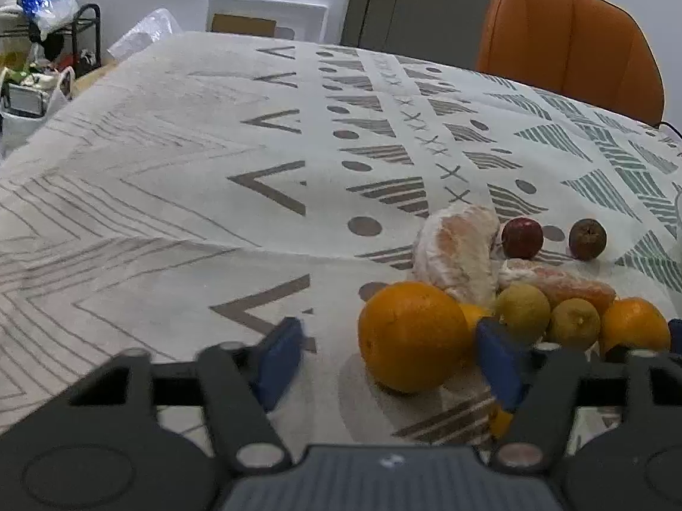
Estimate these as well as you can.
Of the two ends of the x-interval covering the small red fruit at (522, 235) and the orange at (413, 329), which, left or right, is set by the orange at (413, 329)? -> left
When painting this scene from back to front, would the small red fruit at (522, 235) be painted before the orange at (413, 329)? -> yes
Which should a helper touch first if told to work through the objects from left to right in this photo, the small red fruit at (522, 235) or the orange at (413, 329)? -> the orange
